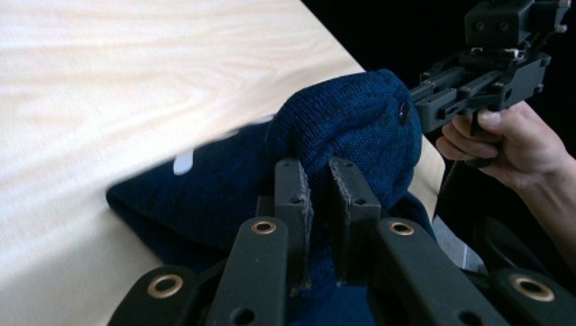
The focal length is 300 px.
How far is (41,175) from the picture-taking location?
0.444 ft

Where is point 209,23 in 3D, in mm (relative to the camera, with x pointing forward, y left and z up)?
(288, 75, 136)

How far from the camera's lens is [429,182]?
0.38 meters

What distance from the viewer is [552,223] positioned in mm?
275

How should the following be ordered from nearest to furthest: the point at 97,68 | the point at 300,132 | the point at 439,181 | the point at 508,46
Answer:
the point at 300,132 < the point at 97,68 < the point at 508,46 < the point at 439,181

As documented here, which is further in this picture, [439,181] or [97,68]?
[439,181]

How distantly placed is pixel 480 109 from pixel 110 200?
0.842 feet

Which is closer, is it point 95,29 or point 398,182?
point 398,182

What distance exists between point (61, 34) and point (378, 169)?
0.683ft

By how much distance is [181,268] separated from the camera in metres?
0.06

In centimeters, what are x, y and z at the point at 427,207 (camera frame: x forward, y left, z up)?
(34.0, -16.3, -5.2)

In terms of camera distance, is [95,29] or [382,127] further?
[95,29]

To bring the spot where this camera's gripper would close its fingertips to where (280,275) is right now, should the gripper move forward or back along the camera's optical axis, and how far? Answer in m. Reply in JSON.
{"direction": "back", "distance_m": 0.055}

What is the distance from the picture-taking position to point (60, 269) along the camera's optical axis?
0.397 ft

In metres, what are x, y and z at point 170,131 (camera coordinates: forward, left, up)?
(0.191, 0.076, 0.020)

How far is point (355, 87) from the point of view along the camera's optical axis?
0.471 ft

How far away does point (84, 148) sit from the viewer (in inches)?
6.05

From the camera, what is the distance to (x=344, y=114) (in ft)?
0.41

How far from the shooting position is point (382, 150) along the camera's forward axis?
0.15 meters

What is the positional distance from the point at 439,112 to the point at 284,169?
148 mm

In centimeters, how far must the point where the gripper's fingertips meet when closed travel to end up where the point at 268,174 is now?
3.3

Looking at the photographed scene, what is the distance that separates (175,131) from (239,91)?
81mm

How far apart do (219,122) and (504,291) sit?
0.646 feet

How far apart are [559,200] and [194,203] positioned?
12.29 inches

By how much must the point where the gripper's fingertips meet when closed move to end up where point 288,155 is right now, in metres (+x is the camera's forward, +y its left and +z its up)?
(0.017, 0.010, 0.010)

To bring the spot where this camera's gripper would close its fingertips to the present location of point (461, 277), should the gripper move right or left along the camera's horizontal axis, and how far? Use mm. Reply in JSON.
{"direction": "right", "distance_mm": 22}

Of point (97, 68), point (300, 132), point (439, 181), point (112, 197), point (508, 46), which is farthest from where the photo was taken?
point (439, 181)
